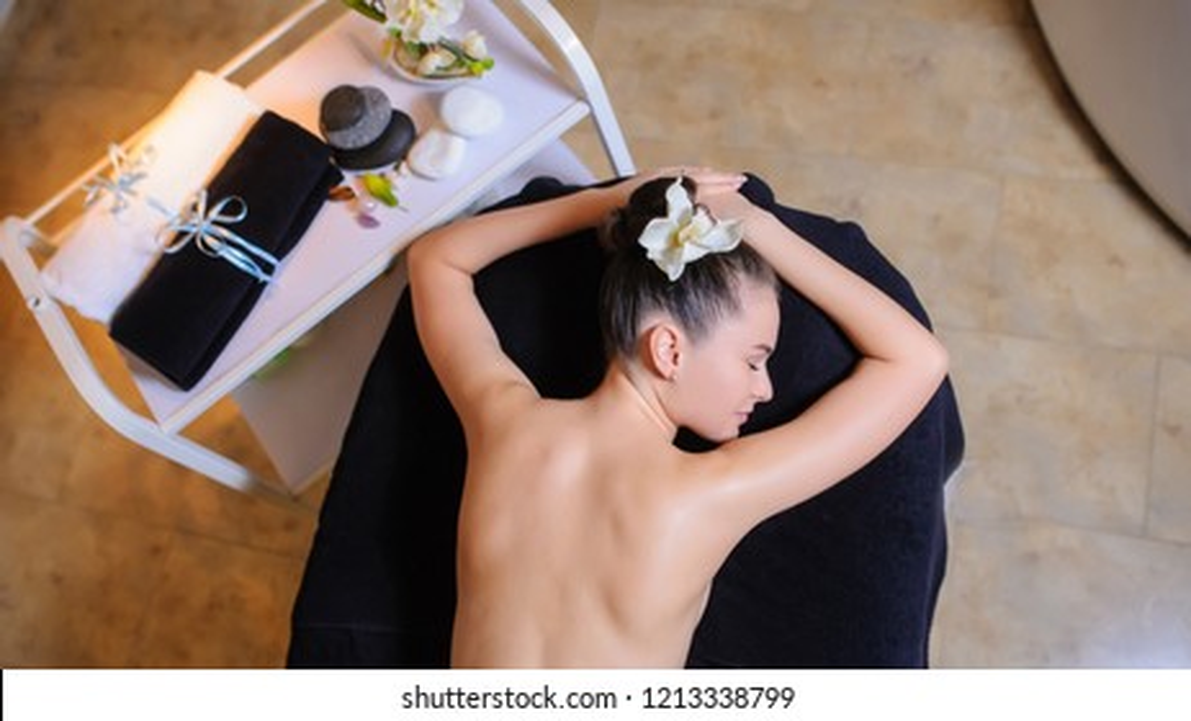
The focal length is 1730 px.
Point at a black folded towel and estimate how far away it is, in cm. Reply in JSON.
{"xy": [214, 284], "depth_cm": 231.1}
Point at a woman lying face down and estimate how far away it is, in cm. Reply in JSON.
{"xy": [610, 454], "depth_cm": 205.6}
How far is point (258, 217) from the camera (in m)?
2.337
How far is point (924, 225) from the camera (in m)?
2.919
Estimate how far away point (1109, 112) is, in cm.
282.4
